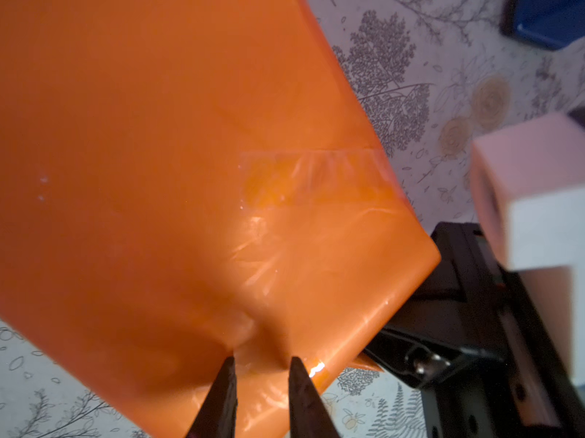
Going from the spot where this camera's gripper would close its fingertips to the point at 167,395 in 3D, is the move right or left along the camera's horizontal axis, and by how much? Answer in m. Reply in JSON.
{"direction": "left", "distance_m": 0.037}

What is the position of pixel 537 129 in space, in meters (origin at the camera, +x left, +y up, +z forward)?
(-0.067, 0.023, 0.077)

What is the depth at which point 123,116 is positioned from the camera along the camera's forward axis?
6.8 cm

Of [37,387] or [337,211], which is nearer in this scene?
[337,211]

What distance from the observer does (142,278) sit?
0.077 metres

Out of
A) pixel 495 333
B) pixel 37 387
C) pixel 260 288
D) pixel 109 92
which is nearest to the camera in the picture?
pixel 109 92

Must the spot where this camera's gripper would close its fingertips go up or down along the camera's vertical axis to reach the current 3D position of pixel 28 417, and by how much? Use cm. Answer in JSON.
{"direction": "down", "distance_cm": 6.5}

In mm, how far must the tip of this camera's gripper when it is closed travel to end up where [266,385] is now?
10

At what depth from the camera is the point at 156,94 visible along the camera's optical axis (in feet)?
0.228

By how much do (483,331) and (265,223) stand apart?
0.101m

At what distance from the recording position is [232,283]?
0.085 m

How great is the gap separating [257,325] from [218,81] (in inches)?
3.12

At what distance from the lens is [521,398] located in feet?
0.326

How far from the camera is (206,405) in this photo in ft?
0.215

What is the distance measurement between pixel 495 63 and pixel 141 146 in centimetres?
26.0

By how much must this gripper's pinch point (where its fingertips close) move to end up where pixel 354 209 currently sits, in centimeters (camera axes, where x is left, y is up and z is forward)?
(-3.3, 5.7, 0.3)

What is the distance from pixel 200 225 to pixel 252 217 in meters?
0.017

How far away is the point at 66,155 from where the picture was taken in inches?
2.54

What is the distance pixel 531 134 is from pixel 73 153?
0.129 metres

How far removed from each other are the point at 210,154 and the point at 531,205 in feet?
0.284

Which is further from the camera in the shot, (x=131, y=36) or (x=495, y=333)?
(x=495, y=333)

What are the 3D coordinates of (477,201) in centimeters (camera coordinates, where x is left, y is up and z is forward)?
(-6.0, 0.5, 8.9)

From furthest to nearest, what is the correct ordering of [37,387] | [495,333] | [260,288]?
[37,387]
[495,333]
[260,288]

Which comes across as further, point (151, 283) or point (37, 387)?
point (37, 387)

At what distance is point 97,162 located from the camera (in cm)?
6.7

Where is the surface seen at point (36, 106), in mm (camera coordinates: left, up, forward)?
(70, 29, 61)

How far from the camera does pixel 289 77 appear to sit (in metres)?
0.082
